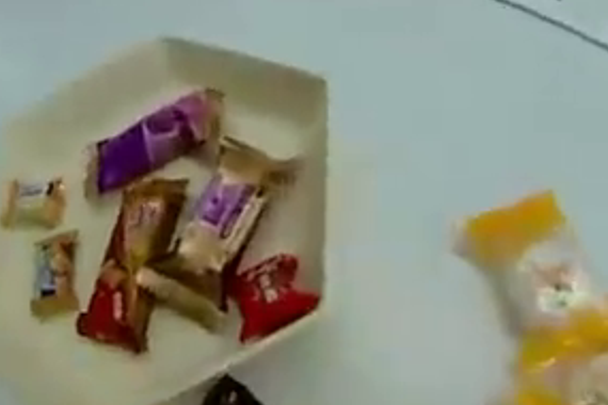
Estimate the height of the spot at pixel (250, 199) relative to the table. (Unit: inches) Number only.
0.9
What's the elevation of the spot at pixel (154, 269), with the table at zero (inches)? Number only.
0.9
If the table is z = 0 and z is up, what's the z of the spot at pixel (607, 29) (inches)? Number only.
0.0
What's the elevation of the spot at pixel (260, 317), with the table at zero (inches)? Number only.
1.1
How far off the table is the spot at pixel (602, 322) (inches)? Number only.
0.6
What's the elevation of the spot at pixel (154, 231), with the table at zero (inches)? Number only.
0.8
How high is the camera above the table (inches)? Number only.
6.8
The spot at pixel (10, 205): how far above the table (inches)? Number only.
0.7
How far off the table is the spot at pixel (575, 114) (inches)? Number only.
0.0
